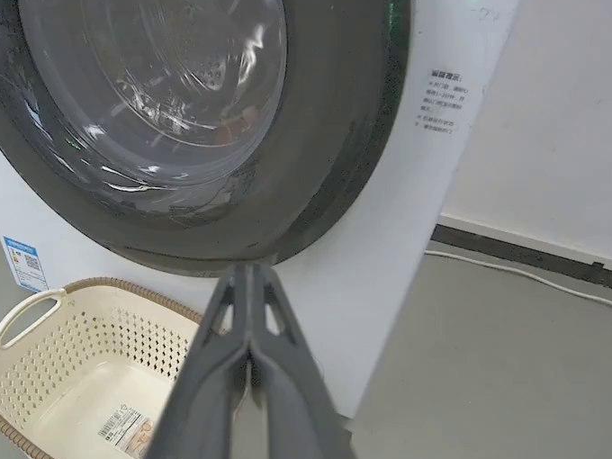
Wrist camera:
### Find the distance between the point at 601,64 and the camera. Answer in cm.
80.3

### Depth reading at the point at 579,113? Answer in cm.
84.6

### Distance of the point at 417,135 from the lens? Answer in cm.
38.6

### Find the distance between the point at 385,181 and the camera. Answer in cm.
41.5

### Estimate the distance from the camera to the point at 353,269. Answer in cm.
47.8

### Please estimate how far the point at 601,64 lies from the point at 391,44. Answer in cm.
66.7

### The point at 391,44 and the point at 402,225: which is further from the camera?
point at 402,225

